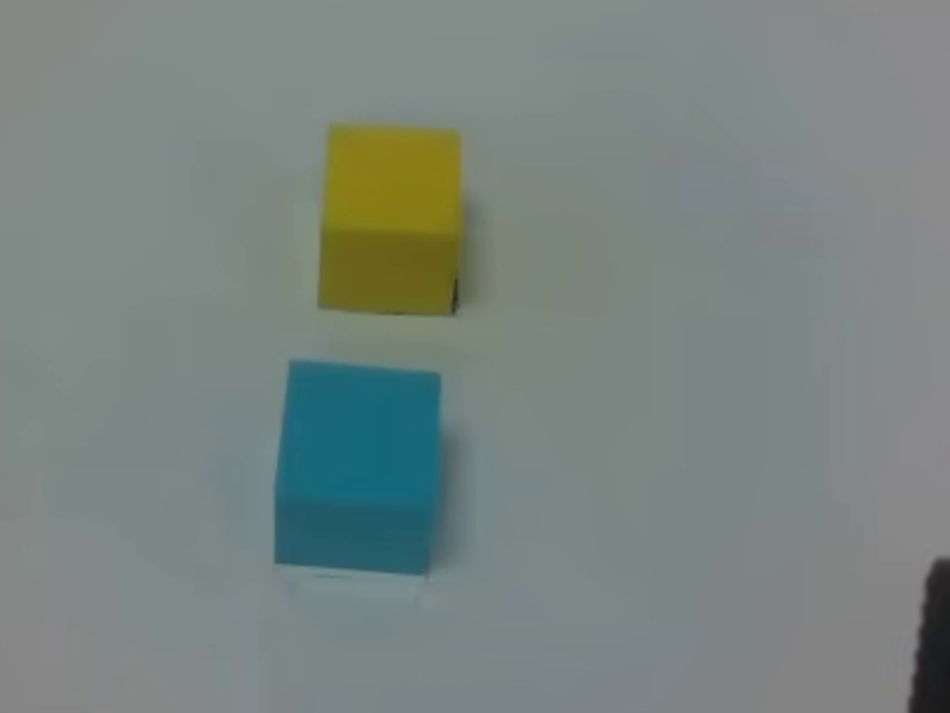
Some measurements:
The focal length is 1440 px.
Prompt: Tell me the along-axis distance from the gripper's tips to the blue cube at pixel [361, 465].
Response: About 22 cm, forward only.

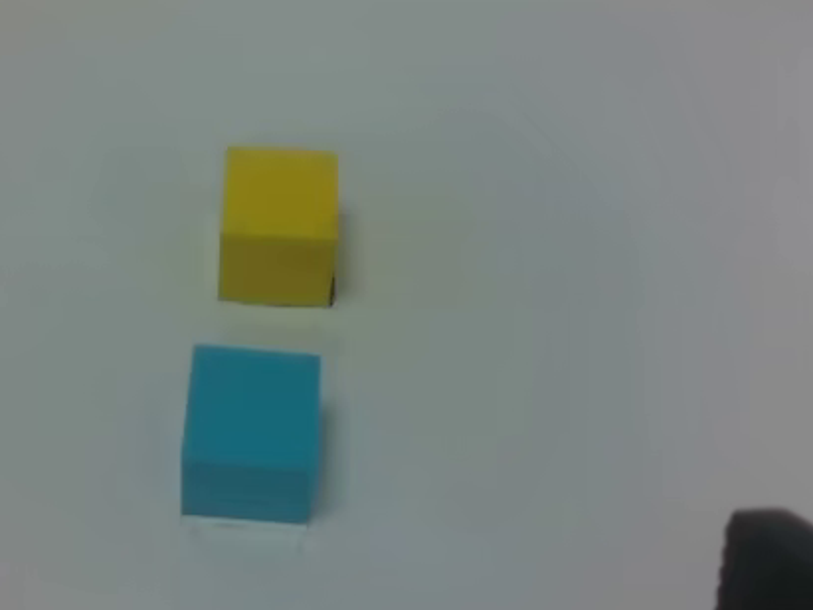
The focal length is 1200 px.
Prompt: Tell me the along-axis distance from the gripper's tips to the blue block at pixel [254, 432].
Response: About 22 cm, forward only.

